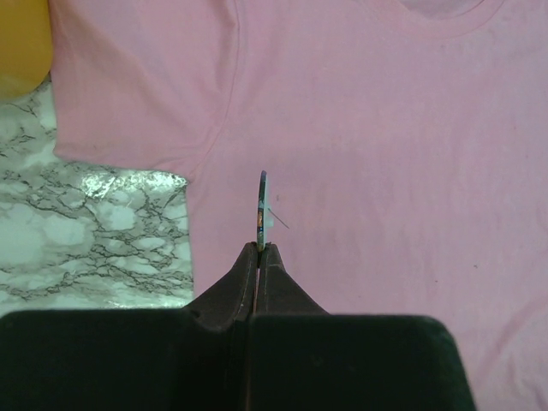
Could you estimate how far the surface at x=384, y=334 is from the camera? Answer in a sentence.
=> Measured from the camera, the surface at x=384, y=334 is 3.2 cm away.
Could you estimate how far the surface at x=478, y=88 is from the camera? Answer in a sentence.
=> Measured from the camera, the surface at x=478, y=88 is 32.7 cm away.
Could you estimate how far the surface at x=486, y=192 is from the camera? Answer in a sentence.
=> Measured from the camera, the surface at x=486, y=192 is 33.7 cm away.
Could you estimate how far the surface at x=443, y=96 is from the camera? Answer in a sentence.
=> Measured from the camera, the surface at x=443, y=96 is 32.1 cm away.
